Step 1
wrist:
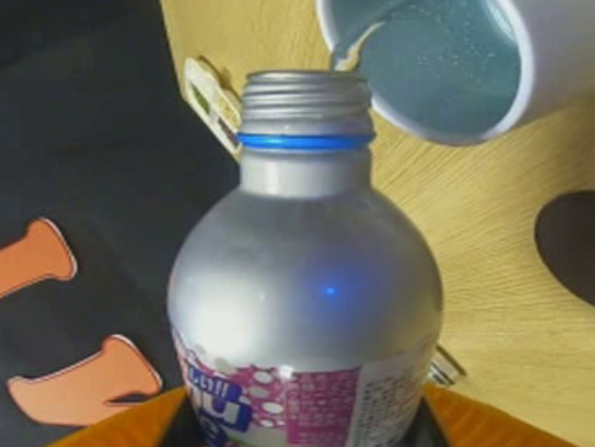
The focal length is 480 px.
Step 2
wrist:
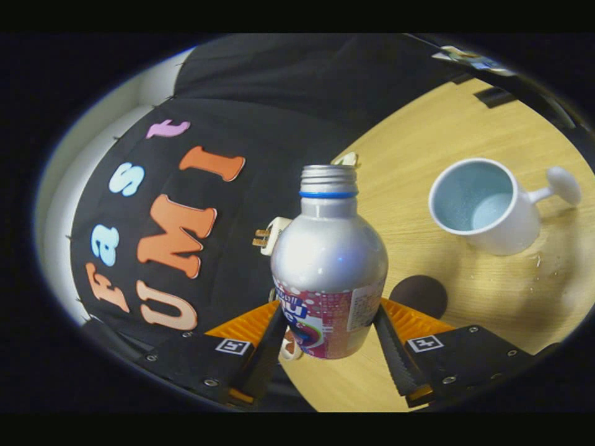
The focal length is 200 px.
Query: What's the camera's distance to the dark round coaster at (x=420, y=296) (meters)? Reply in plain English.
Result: Depth: 0.186 m.
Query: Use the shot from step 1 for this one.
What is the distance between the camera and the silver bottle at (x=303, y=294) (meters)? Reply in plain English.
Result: Roughly 0.089 m from the viewpoint.
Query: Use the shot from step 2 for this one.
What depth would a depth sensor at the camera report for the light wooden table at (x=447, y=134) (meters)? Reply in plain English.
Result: Close to 0.206 m.
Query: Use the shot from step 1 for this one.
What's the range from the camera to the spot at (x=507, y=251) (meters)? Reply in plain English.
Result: Approximately 0.251 m.
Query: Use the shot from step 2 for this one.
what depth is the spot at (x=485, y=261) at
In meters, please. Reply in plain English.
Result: About 0.123 m from the camera.
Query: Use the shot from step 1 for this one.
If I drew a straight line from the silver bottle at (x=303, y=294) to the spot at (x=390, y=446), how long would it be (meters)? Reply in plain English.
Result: They're about 0.064 m apart.
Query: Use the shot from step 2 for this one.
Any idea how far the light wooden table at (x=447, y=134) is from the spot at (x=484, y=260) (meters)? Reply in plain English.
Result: Estimated: 0.211 m.
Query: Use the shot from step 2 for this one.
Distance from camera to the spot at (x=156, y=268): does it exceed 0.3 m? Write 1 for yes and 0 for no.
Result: 1
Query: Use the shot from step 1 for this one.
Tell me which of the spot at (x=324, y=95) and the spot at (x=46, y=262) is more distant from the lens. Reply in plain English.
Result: The spot at (x=46, y=262) is deeper.
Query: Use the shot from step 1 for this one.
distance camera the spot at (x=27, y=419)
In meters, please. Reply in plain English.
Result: Its depth is about 0.626 m.
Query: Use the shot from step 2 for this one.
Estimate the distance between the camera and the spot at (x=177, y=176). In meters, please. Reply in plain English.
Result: Approximately 0.652 m.
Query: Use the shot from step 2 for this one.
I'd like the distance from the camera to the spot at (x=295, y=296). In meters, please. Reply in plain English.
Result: Depth: 0.097 m.
